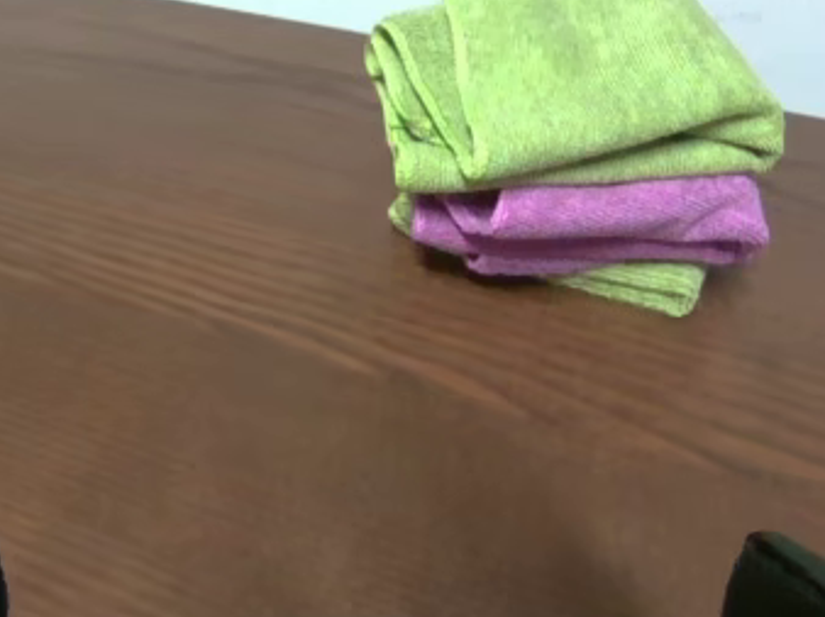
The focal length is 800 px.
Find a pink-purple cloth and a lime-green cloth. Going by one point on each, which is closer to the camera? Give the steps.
Pink-purple cloth: pixel (528, 230), depth: about 32.3 cm
Lime-green cloth: pixel (657, 286), depth: about 36.1 cm
Comparison: 32.3 < 36.1
Closer to the camera: pink-purple cloth
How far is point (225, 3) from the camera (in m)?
0.685
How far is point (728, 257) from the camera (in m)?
0.357
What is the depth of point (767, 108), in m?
0.317
